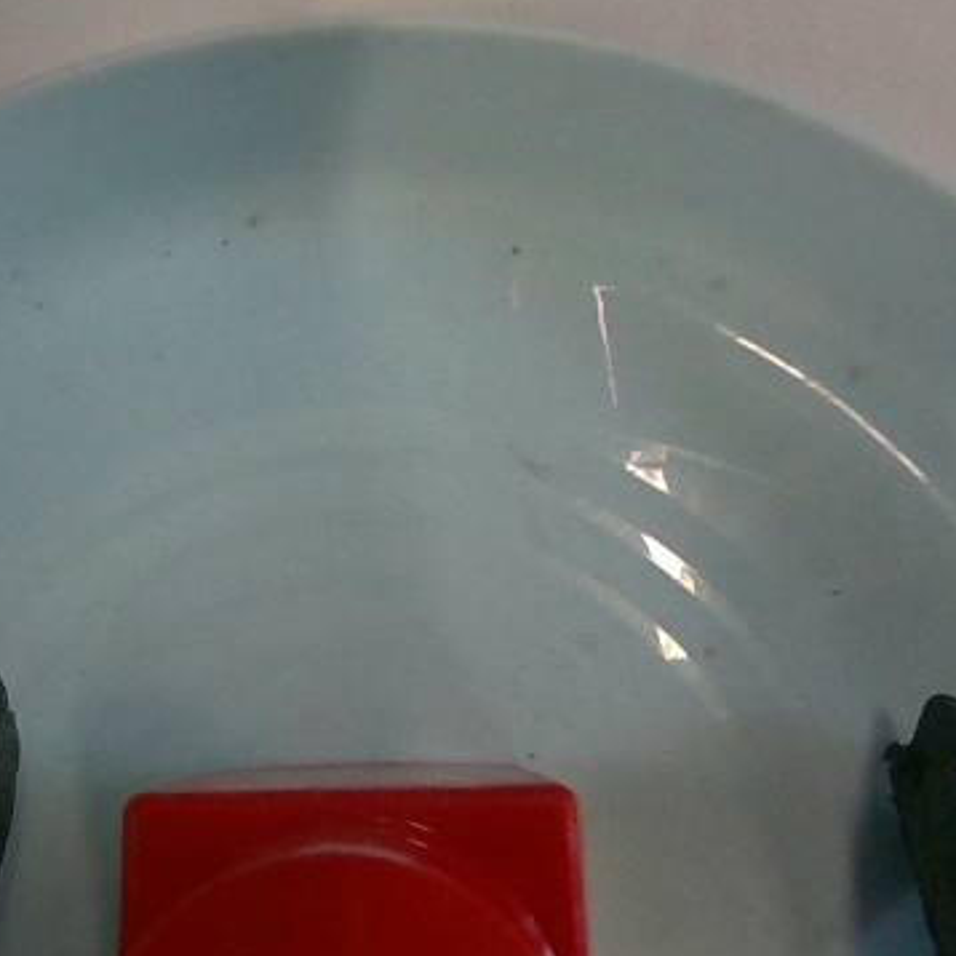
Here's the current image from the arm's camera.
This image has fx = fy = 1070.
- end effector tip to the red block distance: 0.036m
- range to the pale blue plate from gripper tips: 0.039m
